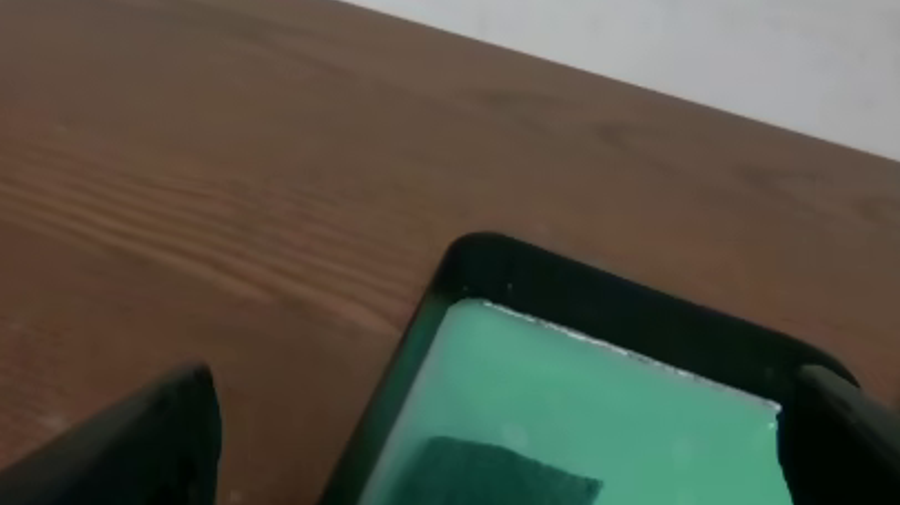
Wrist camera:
wrist-cam fingertip alignment to the dark sponge at <486, 492>: 0.4 cm to the left and 12.9 cm down
